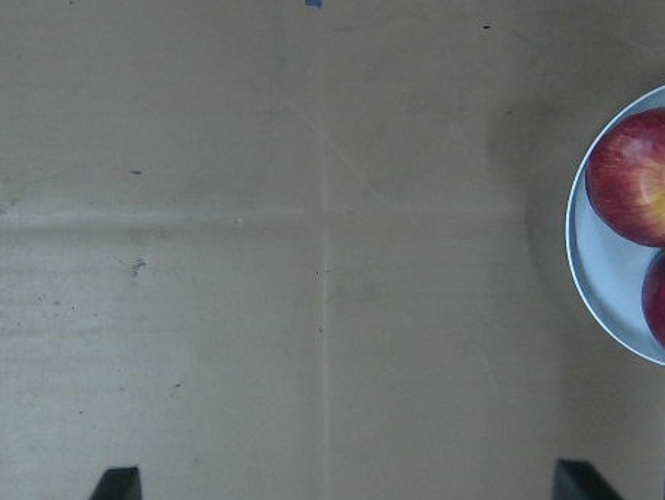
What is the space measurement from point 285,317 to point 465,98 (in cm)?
18.2

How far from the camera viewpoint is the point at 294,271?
17.27 inches

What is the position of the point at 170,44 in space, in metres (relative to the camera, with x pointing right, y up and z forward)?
(-0.102, 0.130, 0.418)

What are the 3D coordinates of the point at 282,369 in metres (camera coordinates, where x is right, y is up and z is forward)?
(-0.033, -0.079, 0.446)

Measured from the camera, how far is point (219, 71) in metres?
0.42

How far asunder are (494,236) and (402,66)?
0.12m

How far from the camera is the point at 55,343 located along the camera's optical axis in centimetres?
43.5

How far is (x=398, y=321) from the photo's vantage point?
446 mm

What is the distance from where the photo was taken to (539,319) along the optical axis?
0.45 m

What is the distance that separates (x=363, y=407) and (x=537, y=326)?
0.414 feet

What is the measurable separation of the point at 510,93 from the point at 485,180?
57mm

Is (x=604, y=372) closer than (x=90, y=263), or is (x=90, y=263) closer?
(x=90, y=263)

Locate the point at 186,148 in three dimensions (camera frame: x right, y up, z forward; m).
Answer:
(-0.093, 0.065, 0.426)

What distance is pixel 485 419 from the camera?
0.46 m

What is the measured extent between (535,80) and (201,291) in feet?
0.83

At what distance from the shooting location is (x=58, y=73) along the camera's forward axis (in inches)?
16.37

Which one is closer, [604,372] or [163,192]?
[163,192]

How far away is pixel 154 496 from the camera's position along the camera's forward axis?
0.45 m

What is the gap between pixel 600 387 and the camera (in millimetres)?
459

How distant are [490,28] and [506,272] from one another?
0.16m
